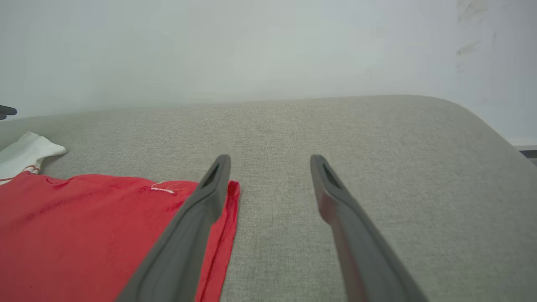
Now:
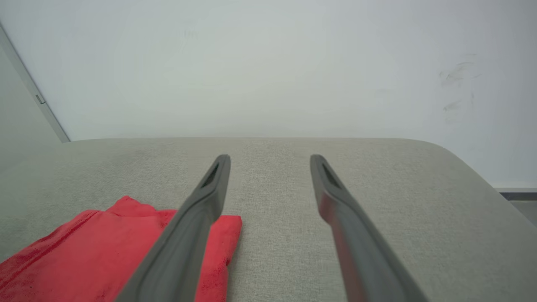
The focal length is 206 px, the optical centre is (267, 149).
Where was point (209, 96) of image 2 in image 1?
[150, 50]
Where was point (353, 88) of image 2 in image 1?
[342, 27]
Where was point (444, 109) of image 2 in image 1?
[456, 53]
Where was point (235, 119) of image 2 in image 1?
[190, 80]
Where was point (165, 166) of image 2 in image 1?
[72, 160]
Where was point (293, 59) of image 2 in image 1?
out of view
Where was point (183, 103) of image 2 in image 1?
[118, 62]
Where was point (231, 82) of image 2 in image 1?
[175, 26]
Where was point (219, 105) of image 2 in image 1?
[165, 61]
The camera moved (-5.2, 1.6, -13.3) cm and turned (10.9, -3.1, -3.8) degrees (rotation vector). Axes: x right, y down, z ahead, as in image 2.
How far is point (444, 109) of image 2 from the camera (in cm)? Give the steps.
Match in image 1: (456, 53)
Lens distortion: too large to triangulate
Depth by eye ~ 58.1 cm
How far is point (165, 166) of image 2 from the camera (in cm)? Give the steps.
Match in image 1: (72, 160)
Lens distortion: too large to triangulate
Depth by eye ~ 42.0 cm
